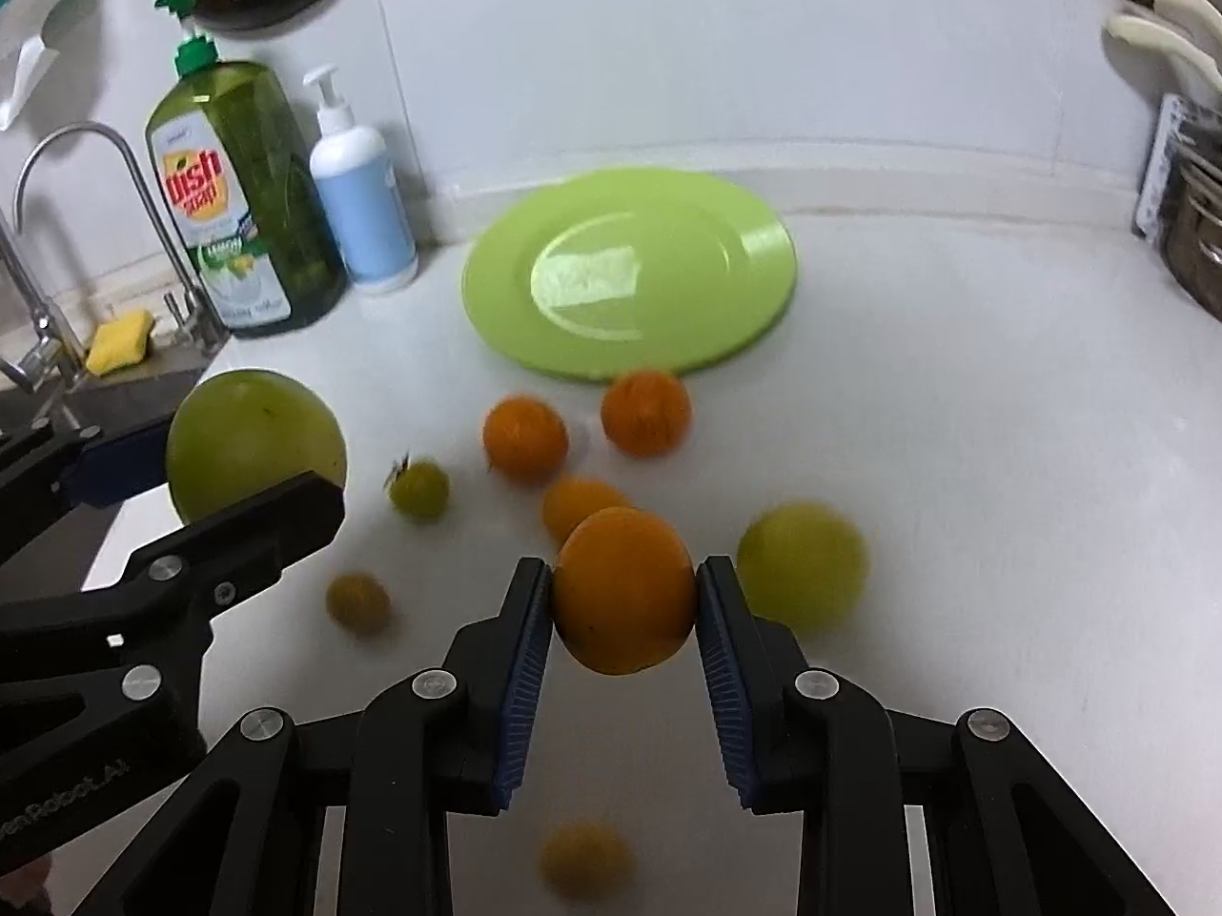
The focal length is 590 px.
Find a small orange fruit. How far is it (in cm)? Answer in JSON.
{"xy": [643, 411], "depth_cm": 26.4}
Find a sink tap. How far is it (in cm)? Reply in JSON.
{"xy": [198, 321], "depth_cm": 42.6}
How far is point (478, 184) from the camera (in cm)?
46.5
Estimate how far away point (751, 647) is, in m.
0.09
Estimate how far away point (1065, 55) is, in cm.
33.9
